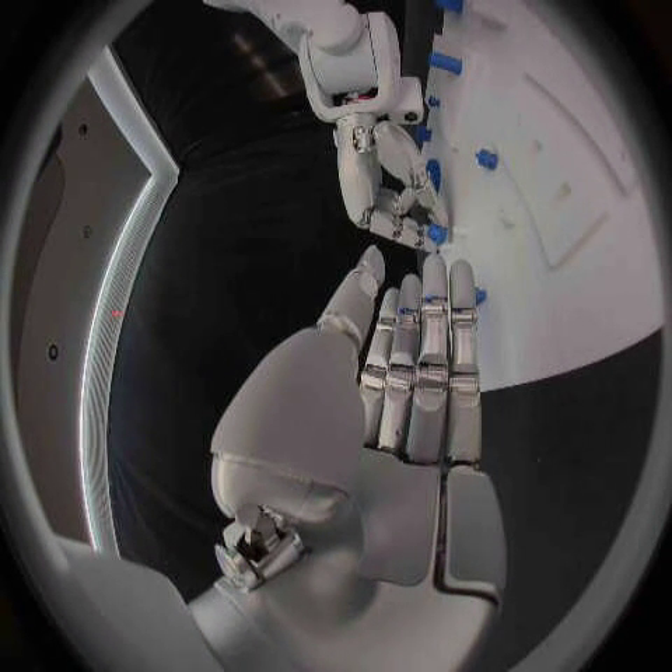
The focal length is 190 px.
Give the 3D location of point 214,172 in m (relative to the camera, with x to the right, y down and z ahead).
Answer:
(-0.785, -0.830, 0.875)

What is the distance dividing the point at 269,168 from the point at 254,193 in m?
0.183

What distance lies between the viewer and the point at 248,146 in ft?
3.079

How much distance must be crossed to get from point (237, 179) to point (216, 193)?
5.26 inches

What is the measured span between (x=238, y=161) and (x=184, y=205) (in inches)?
15.57

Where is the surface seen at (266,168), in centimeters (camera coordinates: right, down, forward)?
(-40.2, -74.6, 85.3)

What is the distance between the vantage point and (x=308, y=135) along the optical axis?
951 millimetres

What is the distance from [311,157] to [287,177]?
0.597ft

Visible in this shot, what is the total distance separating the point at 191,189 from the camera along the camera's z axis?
2.747 ft

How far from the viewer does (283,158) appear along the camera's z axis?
2.869 feet

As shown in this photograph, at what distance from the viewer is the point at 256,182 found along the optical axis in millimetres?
821

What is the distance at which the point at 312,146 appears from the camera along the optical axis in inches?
35.56

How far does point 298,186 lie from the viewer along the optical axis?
2.588ft

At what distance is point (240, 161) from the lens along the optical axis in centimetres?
89.3

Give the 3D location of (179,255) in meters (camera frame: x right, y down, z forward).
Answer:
(-0.754, -0.309, 0.681)

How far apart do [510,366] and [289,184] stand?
997mm

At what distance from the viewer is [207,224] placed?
0.741m

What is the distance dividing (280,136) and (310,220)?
0.775m
